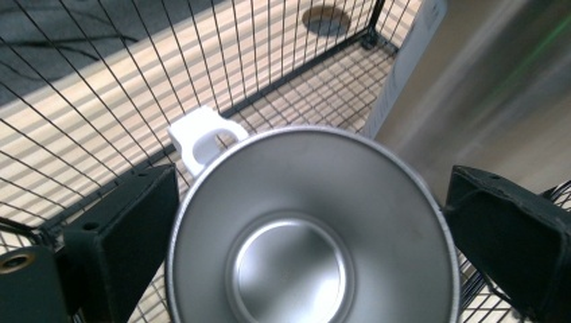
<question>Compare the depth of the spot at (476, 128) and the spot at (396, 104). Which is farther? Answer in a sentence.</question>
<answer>The spot at (396, 104) sits farther back.</answer>
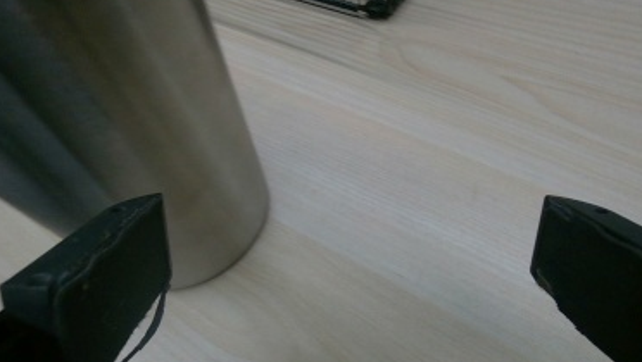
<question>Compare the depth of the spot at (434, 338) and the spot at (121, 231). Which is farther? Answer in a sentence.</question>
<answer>The spot at (434, 338) sits farther back.</answer>
